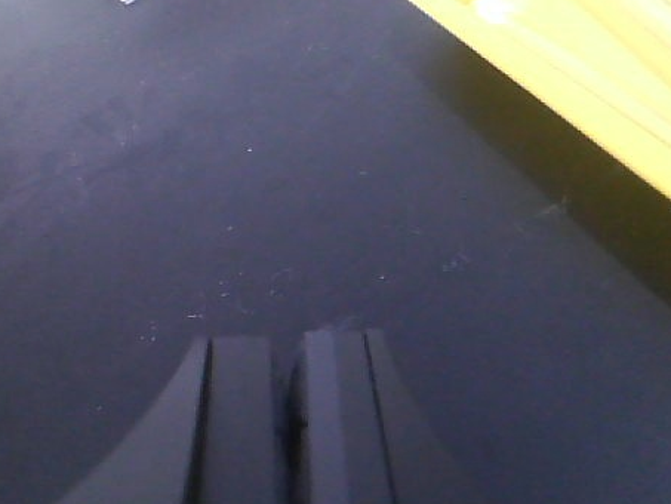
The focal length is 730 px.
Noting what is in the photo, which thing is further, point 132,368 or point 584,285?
point 132,368

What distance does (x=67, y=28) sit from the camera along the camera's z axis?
0.54 m

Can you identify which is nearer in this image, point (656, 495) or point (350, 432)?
point (350, 432)

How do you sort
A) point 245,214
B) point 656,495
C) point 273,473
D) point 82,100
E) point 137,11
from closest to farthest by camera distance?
point 273,473
point 656,495
point 245,214
point 82,100
point 137,11

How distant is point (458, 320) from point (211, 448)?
0.18 metres

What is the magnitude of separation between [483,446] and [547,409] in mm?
22

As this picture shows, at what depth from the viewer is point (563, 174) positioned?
0.29 metres

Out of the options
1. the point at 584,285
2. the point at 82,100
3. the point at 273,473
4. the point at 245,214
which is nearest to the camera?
the point at 273,473

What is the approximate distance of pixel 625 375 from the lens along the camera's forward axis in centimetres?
22.7

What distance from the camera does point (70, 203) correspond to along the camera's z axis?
38.2cm

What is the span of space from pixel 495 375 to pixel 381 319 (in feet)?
0.15

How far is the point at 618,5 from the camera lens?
348 millimetres

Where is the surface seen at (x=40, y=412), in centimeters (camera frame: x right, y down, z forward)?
(-11.7, 6.4, 28.9)

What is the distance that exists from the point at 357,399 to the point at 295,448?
0.01 meters

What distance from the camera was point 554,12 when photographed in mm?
357

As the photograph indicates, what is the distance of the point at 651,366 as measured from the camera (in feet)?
0.74

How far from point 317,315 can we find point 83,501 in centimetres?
20.3

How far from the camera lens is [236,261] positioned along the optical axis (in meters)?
0.31

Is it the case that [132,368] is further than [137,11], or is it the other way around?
[137,11]

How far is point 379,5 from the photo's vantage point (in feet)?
1.36

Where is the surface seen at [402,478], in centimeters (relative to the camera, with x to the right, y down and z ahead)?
(0.7, 2.5, 8.4)

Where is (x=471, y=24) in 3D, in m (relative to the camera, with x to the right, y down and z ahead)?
(0.059, -0.099, 0.317)

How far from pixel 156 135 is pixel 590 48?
225 millimetres
